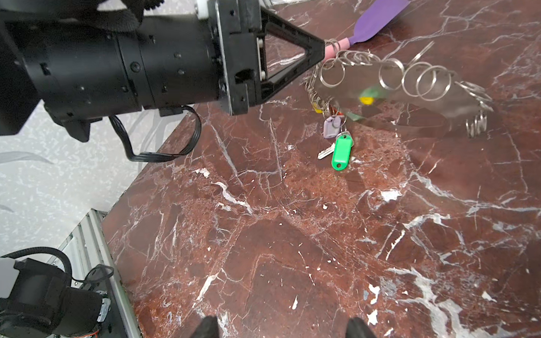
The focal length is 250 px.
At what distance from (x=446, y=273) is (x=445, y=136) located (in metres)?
0.147

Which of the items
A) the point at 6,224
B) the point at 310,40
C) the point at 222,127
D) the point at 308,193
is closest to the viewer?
the point at 310,40

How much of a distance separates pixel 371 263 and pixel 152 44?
260mm

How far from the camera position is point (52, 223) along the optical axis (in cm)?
63.0

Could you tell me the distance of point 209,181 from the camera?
1.548 ft

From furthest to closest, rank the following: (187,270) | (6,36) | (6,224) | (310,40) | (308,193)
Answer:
(6,224) > (187,270) > (308,193) > (310,40) > (6,36)

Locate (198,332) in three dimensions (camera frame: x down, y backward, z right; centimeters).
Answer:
(5.0, -7.9, -2.3)

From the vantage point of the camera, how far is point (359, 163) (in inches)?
12.83

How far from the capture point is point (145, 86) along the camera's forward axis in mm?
168

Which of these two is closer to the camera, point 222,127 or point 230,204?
point 230,204

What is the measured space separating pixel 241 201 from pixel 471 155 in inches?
11.88

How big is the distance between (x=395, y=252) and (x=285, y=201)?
0.154 meters

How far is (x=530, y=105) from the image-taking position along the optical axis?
0.258m

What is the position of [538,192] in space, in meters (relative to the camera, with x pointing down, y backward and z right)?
(0.020, -0.217, 0.239)

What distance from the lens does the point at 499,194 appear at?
0.757 ft

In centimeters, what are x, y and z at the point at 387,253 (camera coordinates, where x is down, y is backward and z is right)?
(8.2, -25.3, 12.1)

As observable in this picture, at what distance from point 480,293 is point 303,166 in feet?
0.774

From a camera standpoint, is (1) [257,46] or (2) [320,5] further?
(2) [320,5]

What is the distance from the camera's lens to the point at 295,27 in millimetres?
209

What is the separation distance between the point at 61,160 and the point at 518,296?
810mm

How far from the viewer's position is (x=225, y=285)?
13.16 inches

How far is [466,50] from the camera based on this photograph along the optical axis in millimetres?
330

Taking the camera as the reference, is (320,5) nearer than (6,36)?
No
